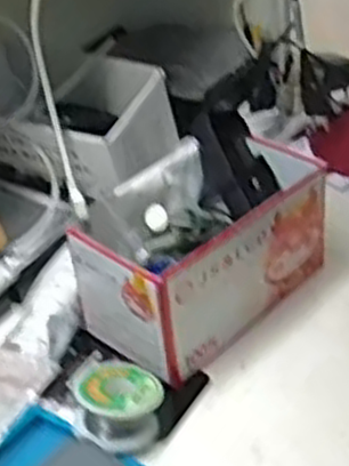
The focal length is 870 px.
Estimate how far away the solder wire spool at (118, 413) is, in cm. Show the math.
Edge pixels: (118, 359), (118, 454)
Physical span ≈ 6.0 cm
Span in the image = 454 − 359 = 95 px
Depth = focal length × physical span ÷ span in the image = 870 × 6.0 ÷ 95 = 54.9 cm
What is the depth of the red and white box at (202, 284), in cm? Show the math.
Edge pixels: (94, 337), (305, 155)
Physical span ≈ 20.6 cm
Span in the image = √((305 − 94)² + (337 − 155)²) = 279 px
Depth = focal length × physical span ÷ span in the image = 870 × 20.6 ÷ 279 = 64.2 cm
